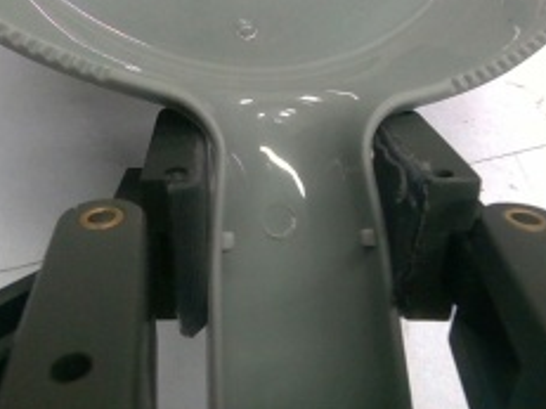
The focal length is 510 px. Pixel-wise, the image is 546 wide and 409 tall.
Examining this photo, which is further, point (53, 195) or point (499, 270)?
point (53, 195)

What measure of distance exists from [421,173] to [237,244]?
34mm

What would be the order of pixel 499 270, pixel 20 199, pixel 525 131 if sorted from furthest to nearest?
pixel 525 131, pixel 20 199, pixel 499 270

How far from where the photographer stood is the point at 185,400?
0.130 metres

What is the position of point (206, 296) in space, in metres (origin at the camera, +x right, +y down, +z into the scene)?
(-0.011, 0.016, 0.087)

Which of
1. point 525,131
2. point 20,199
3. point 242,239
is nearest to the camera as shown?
point 242,239

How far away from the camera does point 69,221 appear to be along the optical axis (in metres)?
0.076

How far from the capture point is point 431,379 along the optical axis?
14.5cm

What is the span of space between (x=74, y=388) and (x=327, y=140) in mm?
70

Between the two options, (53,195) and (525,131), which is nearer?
(53,195)

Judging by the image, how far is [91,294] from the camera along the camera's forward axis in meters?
0.062

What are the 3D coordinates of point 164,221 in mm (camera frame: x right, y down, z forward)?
(-18, 3, 82)

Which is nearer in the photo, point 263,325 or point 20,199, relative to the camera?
point 263,325

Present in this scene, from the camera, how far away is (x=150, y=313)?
0.069 metres

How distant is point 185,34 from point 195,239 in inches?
2.14

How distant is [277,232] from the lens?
0.313 ft

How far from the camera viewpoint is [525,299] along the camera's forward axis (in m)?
0.065

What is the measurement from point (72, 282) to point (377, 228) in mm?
53

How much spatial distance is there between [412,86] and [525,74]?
0.106 m

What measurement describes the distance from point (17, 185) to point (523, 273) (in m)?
0.125

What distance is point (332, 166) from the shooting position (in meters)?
0.102

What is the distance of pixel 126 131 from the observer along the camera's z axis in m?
0.150

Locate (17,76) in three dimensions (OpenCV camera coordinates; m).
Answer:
(-0.076, -0.038, 0.148)
